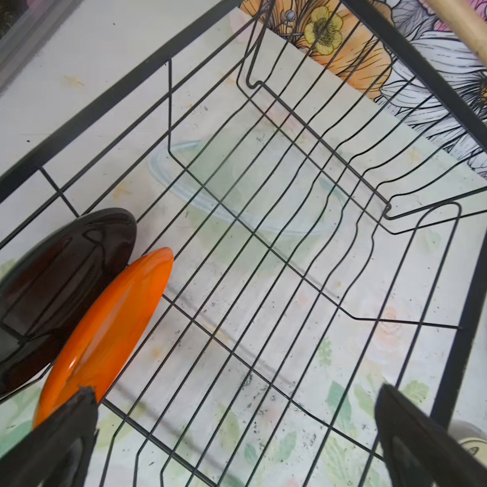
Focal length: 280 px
Query: quick one: does the orange plate near 120,333 move right or left to get to the dish rack near 328,226?
Result: Right.
Query: Does the dish rack near 328,226 need to move down or up in the image so that it reaches the orange plate near 120,333?
Result: Down.
Query: Along the camera's depth axis, is the dish rack near 328,226 closer or farther than the orange plate near 120,333?
Result: Farther.
